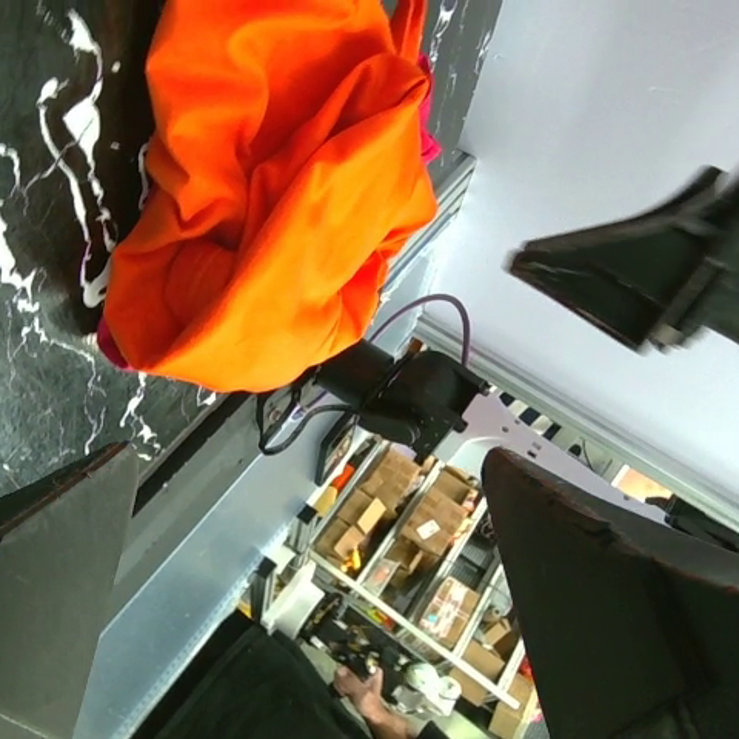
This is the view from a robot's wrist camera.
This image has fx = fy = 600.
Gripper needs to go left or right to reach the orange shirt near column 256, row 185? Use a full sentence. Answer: To center on the orange shirt near column 256, row 185, the arm must translate left.
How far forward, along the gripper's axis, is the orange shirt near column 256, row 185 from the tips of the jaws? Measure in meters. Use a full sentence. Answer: The orange shirt near column 256, row 185 lies ahead of the gripper tips, along the gripper axis, by 0.144 meters.
